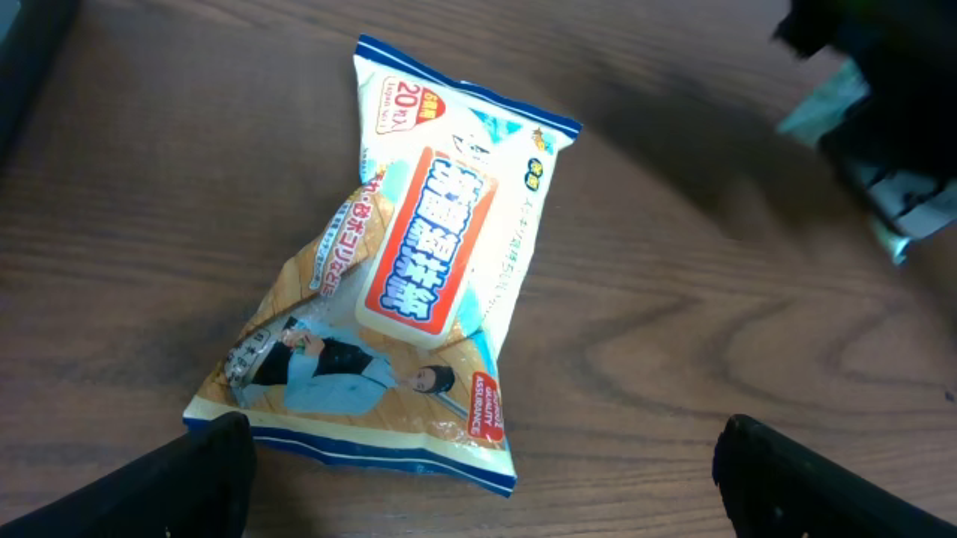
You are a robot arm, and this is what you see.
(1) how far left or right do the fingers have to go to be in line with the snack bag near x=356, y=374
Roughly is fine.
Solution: left by 52 millimeters
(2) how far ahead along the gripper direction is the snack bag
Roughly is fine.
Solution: 93 millimeters
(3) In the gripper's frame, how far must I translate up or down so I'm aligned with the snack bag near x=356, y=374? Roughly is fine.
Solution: down by 57 millimeters
